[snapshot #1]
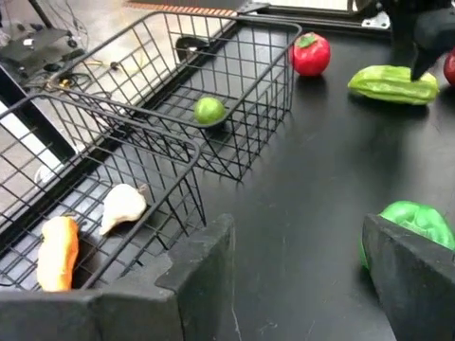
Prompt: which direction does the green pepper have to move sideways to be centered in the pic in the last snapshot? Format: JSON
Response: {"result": "left"}

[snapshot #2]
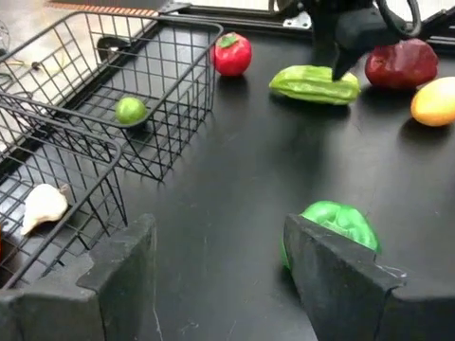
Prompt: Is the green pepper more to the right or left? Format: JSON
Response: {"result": "right"}

